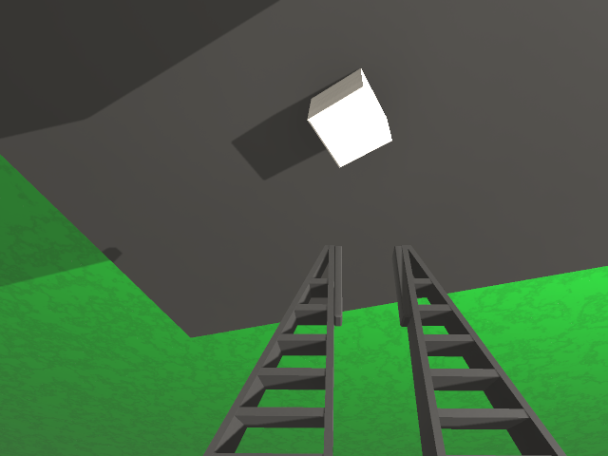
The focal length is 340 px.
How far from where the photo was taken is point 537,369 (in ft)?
6.631

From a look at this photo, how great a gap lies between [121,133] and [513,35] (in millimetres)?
234

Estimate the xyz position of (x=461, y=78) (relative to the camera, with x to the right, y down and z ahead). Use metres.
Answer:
(0.088, -0.083, 0.183)

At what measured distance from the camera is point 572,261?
0.262 meters

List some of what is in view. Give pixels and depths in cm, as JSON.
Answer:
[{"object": "block", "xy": [349, 119], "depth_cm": 17.2}]

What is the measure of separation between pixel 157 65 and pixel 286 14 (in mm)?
78

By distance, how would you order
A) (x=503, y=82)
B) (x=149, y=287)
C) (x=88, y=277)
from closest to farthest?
1. (x=503, y=82)
2. (x=149, y=287)
3. (x=88, y=277)

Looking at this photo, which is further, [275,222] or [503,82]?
[275,222]

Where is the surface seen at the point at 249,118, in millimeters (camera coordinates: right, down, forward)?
(-33, -67, 212)

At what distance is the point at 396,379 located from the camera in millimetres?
2222

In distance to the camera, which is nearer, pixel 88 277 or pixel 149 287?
pixel 149 287

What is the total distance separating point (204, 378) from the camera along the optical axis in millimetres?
2383

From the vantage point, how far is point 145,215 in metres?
0.270

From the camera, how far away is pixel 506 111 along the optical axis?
19.2 cm

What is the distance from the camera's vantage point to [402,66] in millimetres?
183

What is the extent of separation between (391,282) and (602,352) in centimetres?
239.3

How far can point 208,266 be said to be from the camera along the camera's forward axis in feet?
0.990

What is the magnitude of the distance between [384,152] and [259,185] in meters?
0.088
